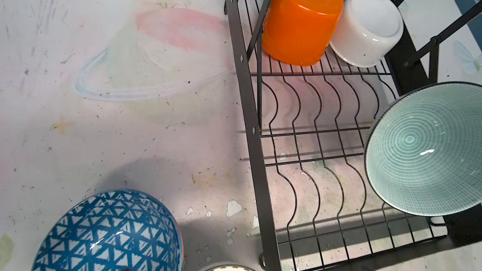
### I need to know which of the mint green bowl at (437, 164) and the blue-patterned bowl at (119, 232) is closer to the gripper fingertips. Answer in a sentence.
Checking the mint green bowl at (437, 164) against the blue-patterned bowl at (119, 232), the one nearer my gripper is the blue-patterned bowl.

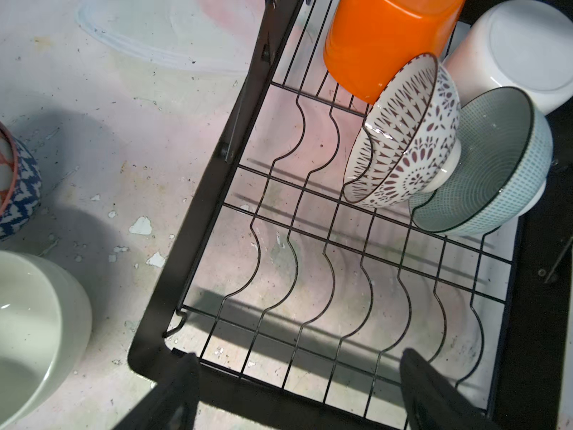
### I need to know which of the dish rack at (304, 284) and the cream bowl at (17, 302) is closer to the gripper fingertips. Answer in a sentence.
Checking the dish rack at (304, 284) against the cream bowl at (17, 302), the one nearer my gripper is the dish rack.

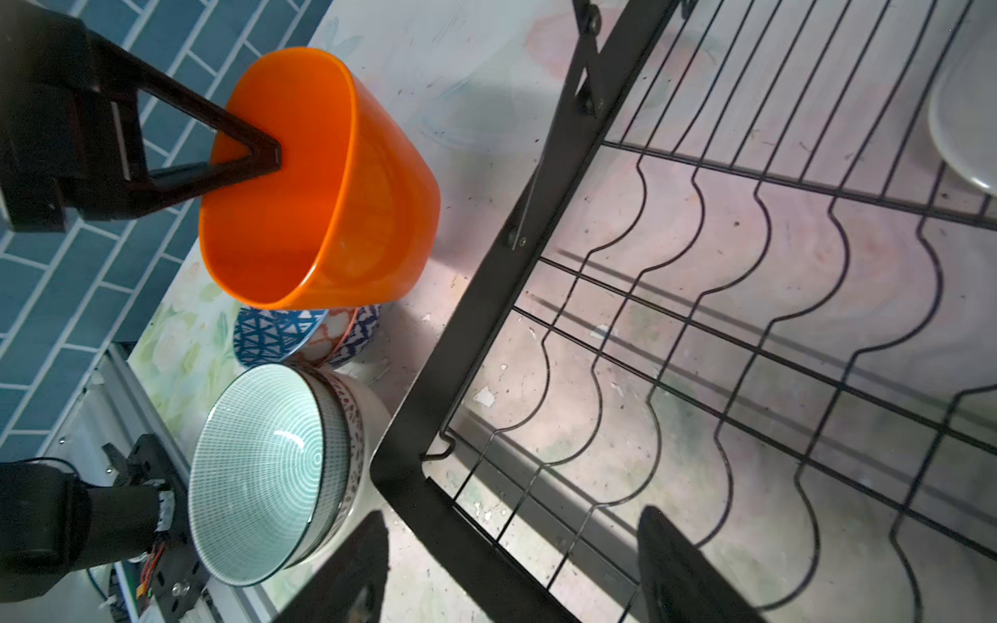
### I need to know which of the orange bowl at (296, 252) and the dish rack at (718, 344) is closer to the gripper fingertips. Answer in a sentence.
Checking the orange bowl at (296, 252) against the dish rack at (718, 344), the one nearer my gripper is the dish rack.

